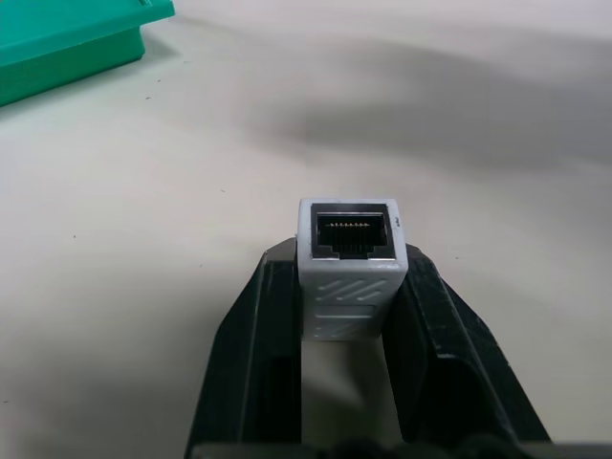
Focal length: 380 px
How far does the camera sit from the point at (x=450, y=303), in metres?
About 0.067 m.
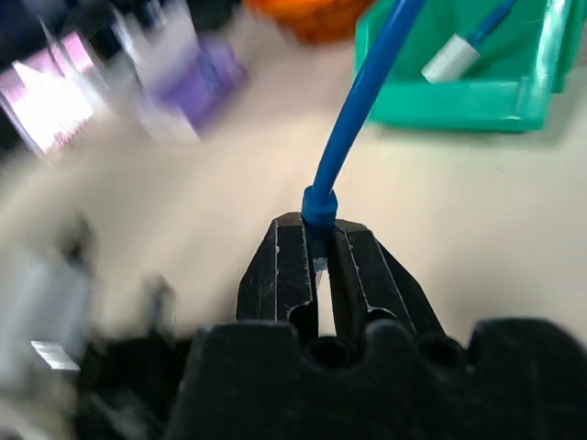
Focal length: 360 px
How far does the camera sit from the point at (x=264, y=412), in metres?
About 0.049 m.
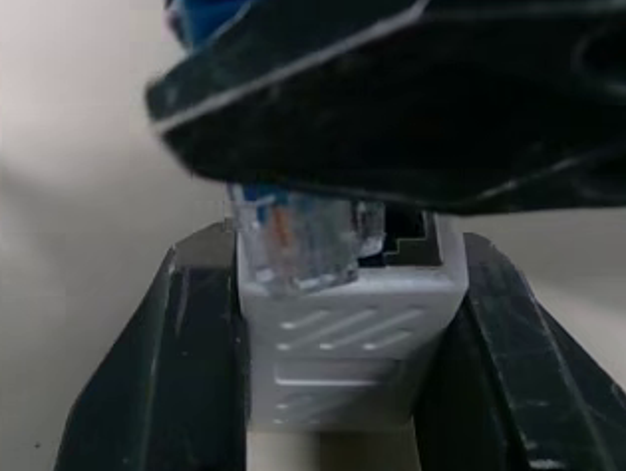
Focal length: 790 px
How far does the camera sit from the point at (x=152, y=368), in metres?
About 0.065 m.
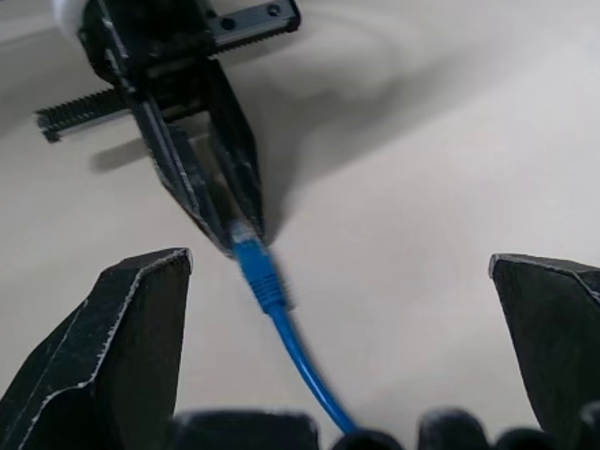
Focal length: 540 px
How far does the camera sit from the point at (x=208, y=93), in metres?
About 0.218 m.
